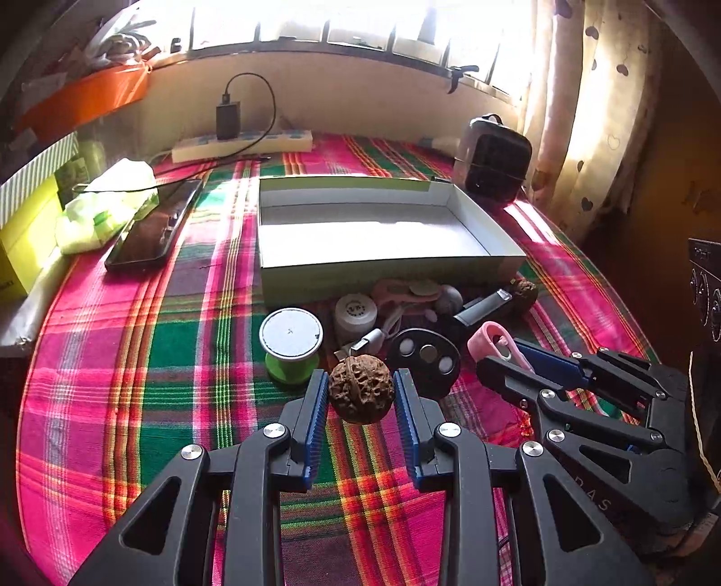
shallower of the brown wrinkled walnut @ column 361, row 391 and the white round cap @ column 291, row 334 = brown wrinkled walnut
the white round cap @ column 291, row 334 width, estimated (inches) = 1.3
